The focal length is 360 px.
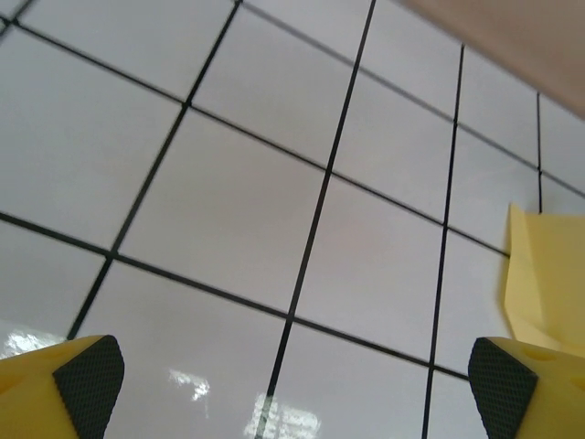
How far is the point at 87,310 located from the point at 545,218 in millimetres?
340

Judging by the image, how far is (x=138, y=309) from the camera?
17.7cm

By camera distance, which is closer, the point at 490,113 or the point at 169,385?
the point at 169,385

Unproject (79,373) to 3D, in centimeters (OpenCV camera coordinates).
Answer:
(-4.6, 3.3, 7.8)

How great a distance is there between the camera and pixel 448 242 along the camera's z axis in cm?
26.4

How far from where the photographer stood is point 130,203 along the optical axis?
0.191 metres

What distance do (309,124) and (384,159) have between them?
0.062 metres

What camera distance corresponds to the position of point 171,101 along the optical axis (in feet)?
0.714

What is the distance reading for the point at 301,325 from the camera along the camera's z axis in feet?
0.672

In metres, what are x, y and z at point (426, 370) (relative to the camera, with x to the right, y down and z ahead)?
(0.085, 0.093, 0.225)

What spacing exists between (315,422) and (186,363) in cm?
7.6

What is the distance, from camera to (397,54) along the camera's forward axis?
0.307 metres

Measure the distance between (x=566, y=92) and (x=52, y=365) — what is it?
0.495m

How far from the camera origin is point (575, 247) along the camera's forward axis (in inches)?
11.29

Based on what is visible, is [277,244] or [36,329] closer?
[36,329]

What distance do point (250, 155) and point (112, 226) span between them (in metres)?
0.090

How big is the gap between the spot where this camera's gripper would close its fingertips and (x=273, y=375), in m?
0.108

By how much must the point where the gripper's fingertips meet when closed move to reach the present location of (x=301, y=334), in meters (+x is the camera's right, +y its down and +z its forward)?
(0.004, 0.029, 0.109)

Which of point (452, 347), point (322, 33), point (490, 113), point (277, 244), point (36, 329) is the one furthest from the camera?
point (490, 113)

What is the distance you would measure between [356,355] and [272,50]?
213mm

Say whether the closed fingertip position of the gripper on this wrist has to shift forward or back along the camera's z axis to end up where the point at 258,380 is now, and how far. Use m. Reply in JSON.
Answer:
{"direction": "forward", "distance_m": 0.094}

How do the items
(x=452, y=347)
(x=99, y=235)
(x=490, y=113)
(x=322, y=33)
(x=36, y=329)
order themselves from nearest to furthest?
(x=36, y=329) < (x=99, y=235) < (x=452, y=347) < (x=322, y=33) < (x=490, y=113)

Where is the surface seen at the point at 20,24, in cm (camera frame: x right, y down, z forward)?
(-15.0, -10.9, 19.9)

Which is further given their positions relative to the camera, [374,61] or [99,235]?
[374,61]

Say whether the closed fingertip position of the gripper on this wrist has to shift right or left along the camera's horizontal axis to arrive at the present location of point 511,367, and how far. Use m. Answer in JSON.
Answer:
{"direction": "right", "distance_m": 0.046}

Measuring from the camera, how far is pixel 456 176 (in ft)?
0.946

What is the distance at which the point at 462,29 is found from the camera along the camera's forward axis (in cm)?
35.3
